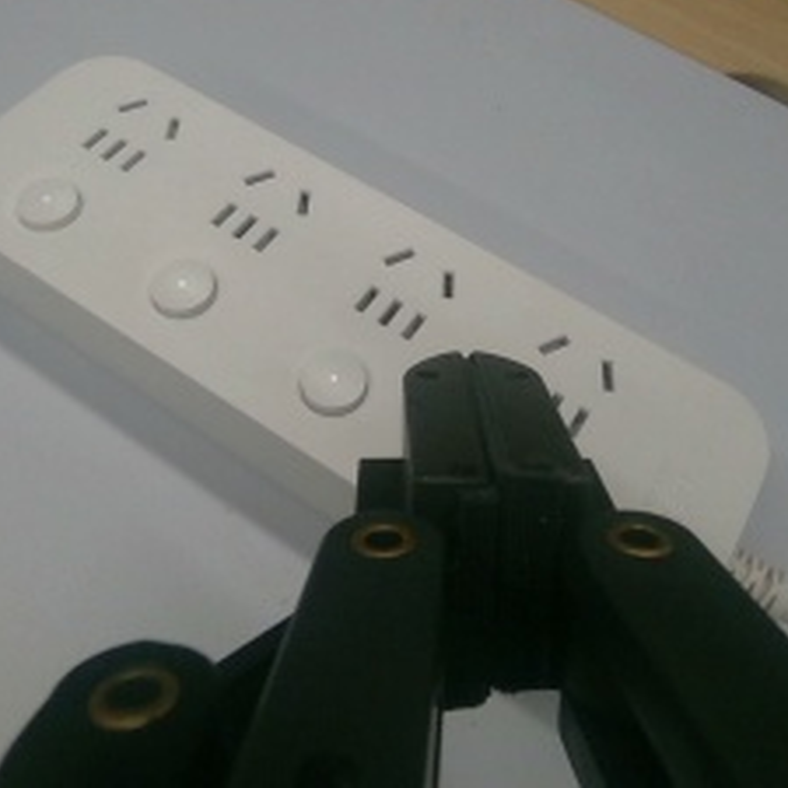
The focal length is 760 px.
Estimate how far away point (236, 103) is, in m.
0.246
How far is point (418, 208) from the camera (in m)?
0.230
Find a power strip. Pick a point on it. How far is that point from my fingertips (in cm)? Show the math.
Where the fingertips would meet: pixel (444, 411), depth ≈ 11.2 cm
Power strip: pixel (257, 288), depth ≈ 17.4 cm
Forward = object depth - fingertip depth = 17.4 - 11.2 = 6.2 cm
Right of the fingertips ≈ -3.8 cm
Down from the fingertips ≈ -2.4 cm
Straight-line distance = √(forward² + right² + down²) = √(6.2² + (-3.8)² + (-2.4)²) = 7.7 cm
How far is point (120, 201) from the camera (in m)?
0.184
